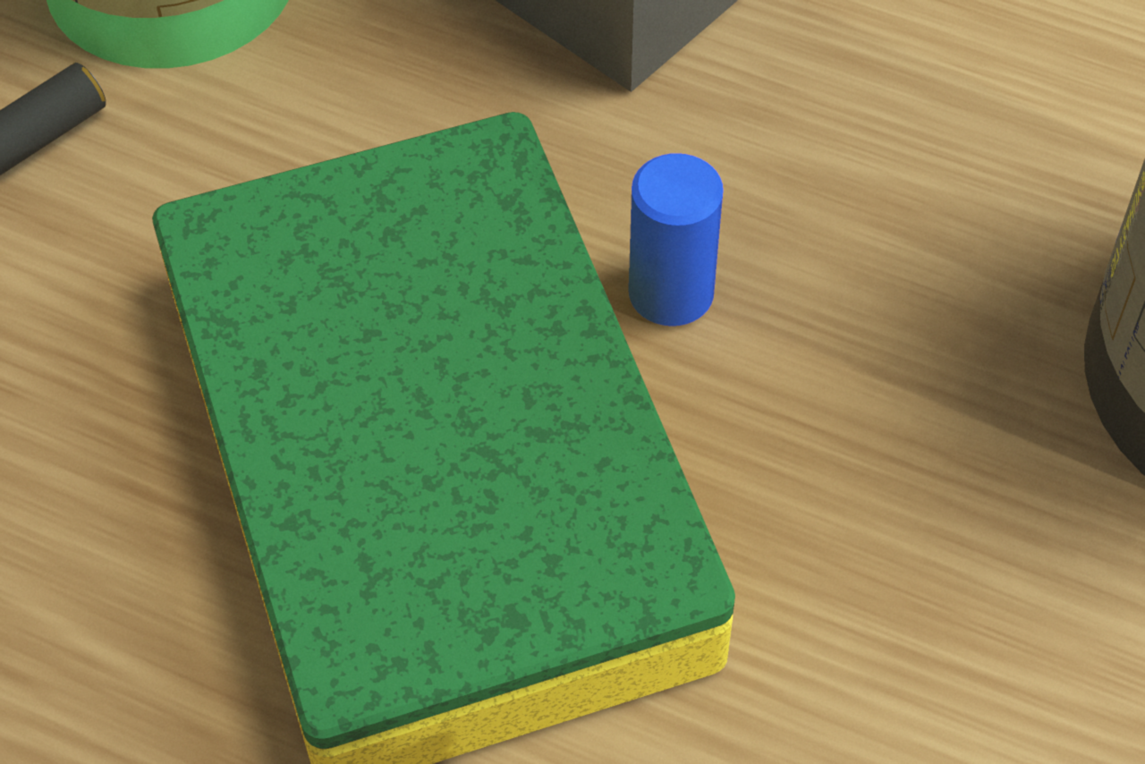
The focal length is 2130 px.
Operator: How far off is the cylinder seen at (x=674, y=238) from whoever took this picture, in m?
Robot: 0.373
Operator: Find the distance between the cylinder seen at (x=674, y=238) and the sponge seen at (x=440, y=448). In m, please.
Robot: 0.057
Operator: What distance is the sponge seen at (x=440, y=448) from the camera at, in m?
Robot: 0.354
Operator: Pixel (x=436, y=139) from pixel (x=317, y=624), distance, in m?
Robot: 0.100
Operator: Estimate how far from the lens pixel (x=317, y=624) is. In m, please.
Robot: 0.336
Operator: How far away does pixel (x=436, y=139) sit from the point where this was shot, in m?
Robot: 0.390
